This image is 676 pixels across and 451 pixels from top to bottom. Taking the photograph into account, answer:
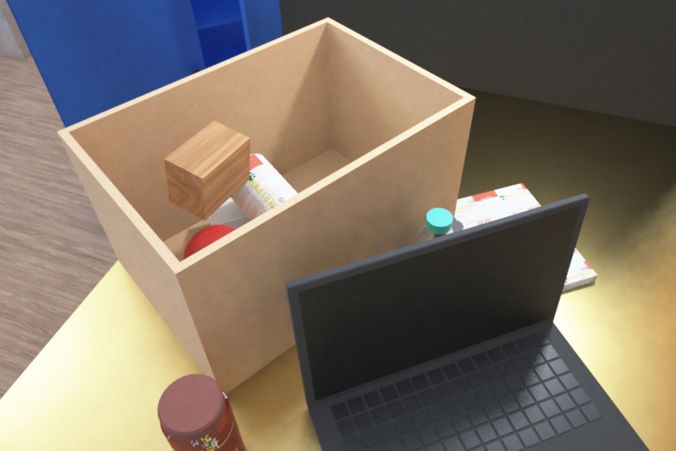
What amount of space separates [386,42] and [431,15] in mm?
100

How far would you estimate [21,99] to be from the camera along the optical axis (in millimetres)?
2605

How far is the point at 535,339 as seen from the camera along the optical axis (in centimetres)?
65.3

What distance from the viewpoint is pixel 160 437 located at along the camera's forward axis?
59.7cm

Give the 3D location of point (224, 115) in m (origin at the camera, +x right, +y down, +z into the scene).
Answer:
(-0.148, -0.144, 0.733)

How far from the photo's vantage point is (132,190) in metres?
0.703

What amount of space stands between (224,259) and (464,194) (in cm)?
45.4

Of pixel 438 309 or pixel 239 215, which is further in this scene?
pixel 239 215

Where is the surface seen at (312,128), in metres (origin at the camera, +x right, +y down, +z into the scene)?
(-0.039, -0.148, 0.860)

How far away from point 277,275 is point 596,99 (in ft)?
2.262

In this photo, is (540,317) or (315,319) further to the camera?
(540,317)

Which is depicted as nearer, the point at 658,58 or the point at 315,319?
the point at 315,319

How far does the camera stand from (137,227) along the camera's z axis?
1.656 ft

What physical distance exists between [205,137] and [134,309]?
24.7cm

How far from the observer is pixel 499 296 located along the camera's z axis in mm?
598

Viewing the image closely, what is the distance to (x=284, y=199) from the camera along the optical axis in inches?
26.61

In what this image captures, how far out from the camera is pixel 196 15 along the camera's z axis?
5.199 ft
